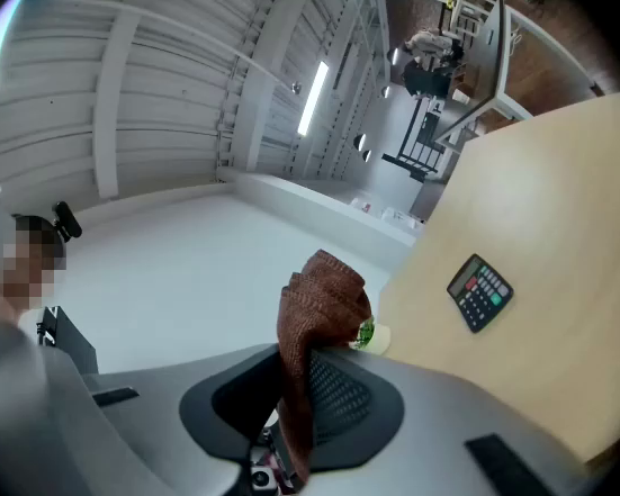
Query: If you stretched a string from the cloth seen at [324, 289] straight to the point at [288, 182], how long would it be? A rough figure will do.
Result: 2.2 m
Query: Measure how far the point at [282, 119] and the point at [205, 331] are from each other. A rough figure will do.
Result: 3.4 m
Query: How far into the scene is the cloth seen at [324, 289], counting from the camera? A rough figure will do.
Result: 0.1 m
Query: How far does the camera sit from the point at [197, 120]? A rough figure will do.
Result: 1.4 m
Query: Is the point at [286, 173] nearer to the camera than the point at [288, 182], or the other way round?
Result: The point at [288, 182]
